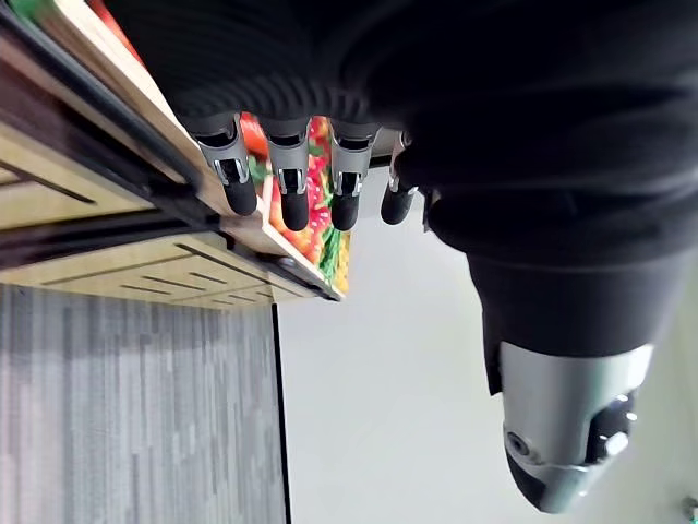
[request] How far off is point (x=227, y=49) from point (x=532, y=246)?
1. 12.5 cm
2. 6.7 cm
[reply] 2
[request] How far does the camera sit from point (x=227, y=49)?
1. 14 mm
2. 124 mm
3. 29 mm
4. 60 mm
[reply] 4
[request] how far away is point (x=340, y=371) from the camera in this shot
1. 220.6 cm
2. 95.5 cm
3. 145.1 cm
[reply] 1
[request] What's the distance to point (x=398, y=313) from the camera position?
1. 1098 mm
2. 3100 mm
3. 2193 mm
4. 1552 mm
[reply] 3
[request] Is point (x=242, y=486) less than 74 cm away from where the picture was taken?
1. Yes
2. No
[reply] 2
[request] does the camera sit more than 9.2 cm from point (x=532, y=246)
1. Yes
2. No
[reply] 2
